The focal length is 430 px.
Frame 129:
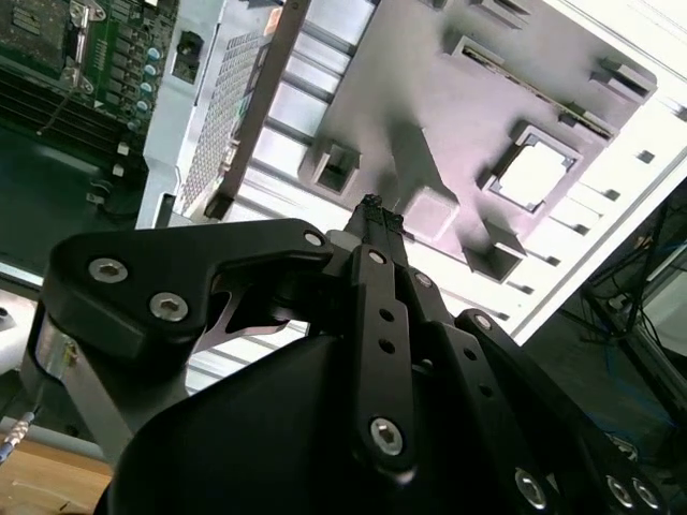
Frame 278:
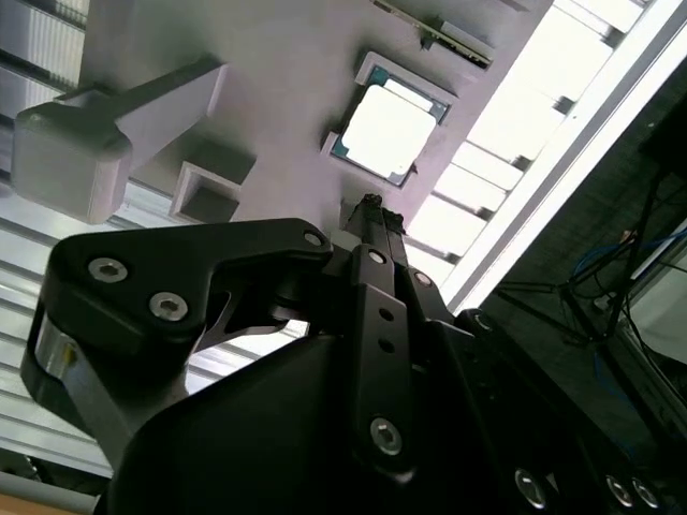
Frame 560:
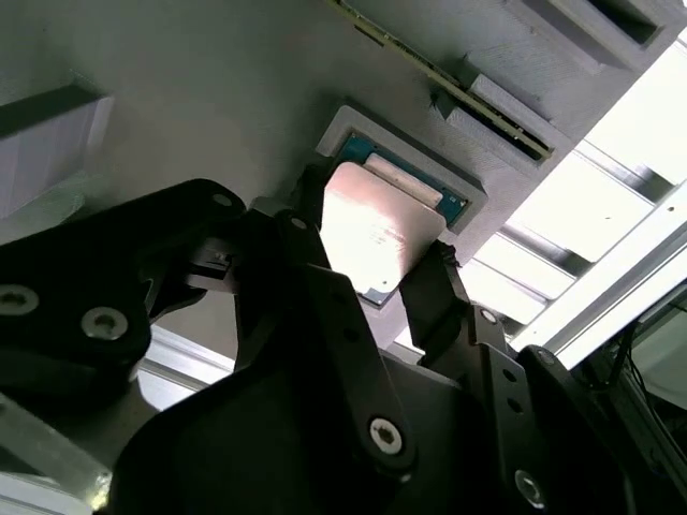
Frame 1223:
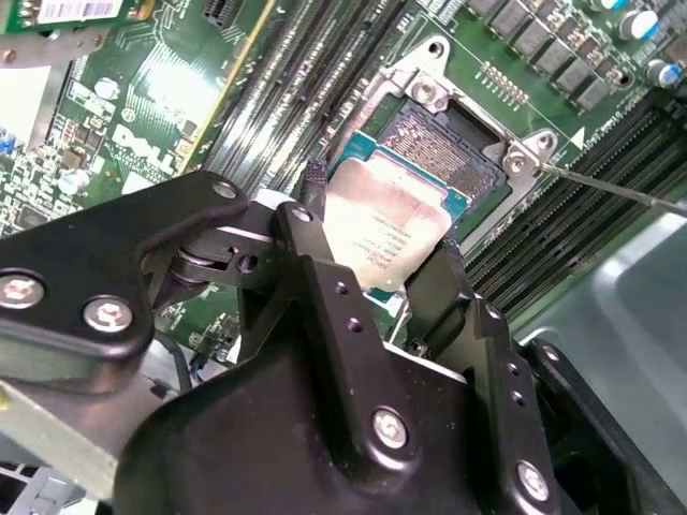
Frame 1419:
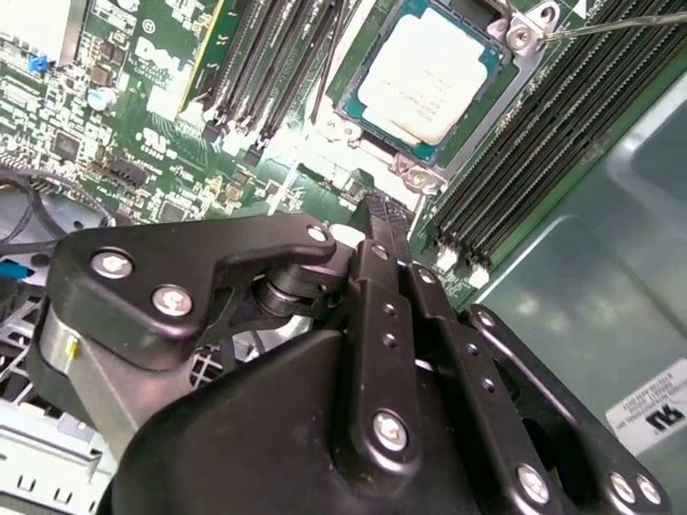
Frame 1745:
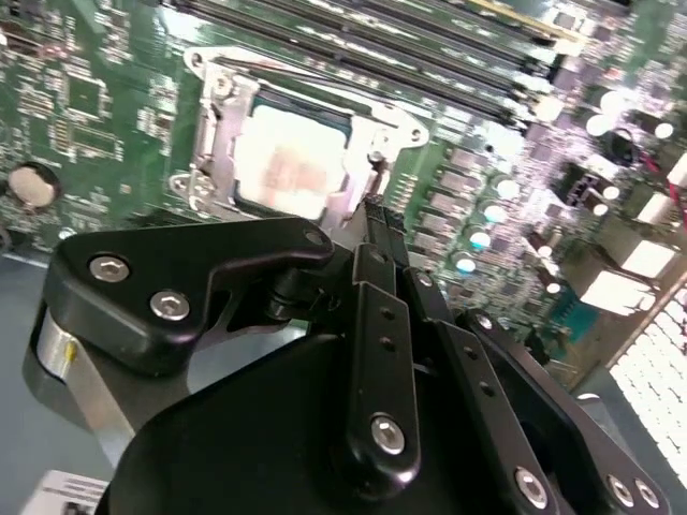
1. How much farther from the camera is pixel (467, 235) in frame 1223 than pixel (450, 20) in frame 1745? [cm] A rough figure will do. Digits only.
3
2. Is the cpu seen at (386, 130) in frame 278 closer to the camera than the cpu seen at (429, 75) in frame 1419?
No
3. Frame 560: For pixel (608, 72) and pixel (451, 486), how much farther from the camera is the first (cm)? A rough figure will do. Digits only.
6
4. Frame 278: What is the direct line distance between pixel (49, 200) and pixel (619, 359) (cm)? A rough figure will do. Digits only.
112
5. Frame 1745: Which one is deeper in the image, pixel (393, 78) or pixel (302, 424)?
pixel (393, 78)
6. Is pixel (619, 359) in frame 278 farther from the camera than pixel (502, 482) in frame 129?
Yes
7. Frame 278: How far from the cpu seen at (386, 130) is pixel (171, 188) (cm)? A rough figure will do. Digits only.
15
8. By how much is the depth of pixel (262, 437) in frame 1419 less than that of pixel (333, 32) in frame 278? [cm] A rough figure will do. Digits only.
17
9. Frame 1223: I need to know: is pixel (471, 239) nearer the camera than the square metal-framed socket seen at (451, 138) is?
No
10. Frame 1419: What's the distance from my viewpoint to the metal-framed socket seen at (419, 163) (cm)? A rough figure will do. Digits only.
20
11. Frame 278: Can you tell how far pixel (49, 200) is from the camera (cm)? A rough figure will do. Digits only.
13
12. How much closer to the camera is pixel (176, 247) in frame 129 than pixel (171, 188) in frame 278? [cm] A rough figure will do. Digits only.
20
